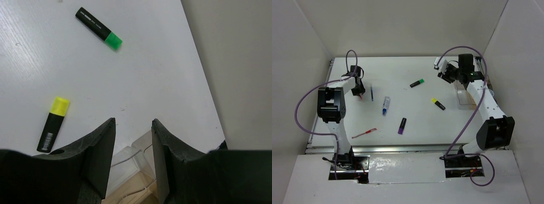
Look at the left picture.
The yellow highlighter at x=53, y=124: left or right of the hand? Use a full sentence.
To grasp the yellow highlighter at x=53, y=124, the jaws have to slide left.
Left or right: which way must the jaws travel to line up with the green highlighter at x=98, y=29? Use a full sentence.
Relative to the gripper, the green highlighter at x=98, y=29 is on the left.
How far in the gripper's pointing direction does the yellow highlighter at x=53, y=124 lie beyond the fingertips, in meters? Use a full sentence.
To be level with the yellow highlighter at x=53, y=124, the gripper must still advance 0.081 meters.
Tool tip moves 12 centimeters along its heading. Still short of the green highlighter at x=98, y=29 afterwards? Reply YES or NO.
YES
